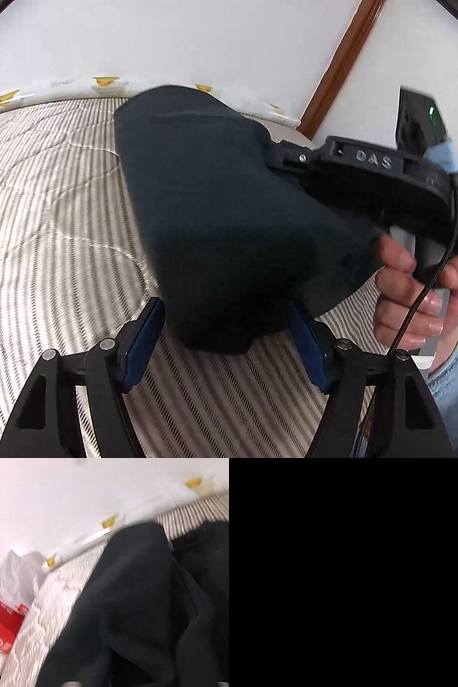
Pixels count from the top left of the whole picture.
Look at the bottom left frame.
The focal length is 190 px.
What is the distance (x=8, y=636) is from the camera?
2.165 feet

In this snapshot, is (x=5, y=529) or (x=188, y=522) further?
(x=5, y=529)

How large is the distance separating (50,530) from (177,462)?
0.446 metres

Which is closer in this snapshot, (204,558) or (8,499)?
(204,558)

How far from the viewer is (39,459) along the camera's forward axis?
48.8 centimetres

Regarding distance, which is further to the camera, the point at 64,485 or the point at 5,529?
the point at 5,529

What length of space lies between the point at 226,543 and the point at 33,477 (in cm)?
58.9

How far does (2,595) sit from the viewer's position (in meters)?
0.639

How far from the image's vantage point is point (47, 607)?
43.2 cm

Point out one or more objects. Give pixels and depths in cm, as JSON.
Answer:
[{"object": "white plastic bag", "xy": [19, 575], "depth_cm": 63.1}]

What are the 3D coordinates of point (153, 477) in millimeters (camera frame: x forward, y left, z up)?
(444, -91, 251)

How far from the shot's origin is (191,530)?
298 mm

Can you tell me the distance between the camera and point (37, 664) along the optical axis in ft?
0.879

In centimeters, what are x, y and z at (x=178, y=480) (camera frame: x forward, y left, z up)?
(42.6, -15.1, 24.3)

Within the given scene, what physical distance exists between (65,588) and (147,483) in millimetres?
337

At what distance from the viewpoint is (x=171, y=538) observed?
33.4cm

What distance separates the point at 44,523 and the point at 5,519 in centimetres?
20.8

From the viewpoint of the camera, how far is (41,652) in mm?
288
